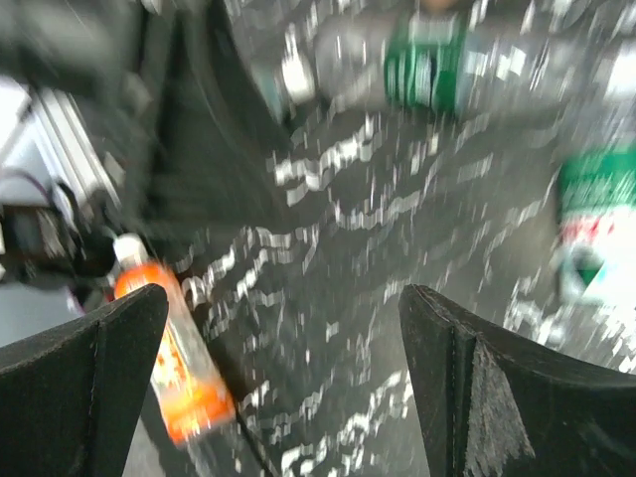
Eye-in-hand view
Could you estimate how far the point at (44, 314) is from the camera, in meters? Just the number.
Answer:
0.596
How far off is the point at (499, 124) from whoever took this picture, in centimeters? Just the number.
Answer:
34.3
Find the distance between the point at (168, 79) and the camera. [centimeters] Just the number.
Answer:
15.8
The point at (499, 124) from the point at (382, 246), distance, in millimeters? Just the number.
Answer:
135
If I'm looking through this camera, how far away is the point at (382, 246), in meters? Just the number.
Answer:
0.376
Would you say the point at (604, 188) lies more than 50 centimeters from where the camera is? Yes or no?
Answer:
no
